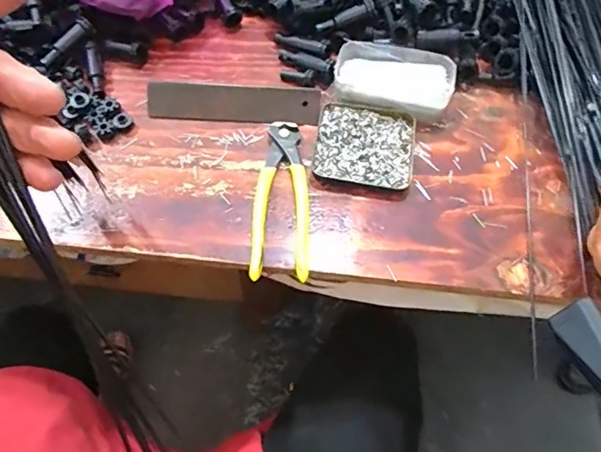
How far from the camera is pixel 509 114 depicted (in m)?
0.518

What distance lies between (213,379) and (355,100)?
799mm

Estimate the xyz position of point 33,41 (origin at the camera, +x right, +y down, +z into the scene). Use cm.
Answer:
(-28.0, -19.3, 51.6)

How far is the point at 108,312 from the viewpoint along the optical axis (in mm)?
1123

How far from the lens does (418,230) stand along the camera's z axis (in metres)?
0.454

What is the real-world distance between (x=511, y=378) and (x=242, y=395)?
60.3 centimetres

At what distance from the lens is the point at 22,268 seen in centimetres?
118.6

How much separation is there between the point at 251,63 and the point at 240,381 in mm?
765

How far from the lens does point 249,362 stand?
1115 mm

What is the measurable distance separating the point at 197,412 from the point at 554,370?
0.777m

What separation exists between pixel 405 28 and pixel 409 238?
0.752 feet

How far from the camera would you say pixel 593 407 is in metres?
0.986

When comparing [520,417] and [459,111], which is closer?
[459,111]

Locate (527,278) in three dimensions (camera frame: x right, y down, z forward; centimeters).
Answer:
(19.7, 4.5, 42.8)

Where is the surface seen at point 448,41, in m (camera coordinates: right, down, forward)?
(0.160, -0.199, 0.533)

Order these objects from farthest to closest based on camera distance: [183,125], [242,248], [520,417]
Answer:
[520,417] → [183,125] → [242,248]

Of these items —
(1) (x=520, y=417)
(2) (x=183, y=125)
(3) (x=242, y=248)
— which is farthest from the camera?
(1) (x=520, y=417)

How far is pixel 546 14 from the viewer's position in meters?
0.529

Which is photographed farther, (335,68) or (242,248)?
(335,68)

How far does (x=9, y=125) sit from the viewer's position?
23.5cm

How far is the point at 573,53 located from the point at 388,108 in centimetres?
19.6

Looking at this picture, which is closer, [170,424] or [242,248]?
[242,248]

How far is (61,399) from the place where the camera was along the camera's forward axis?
0.574 m
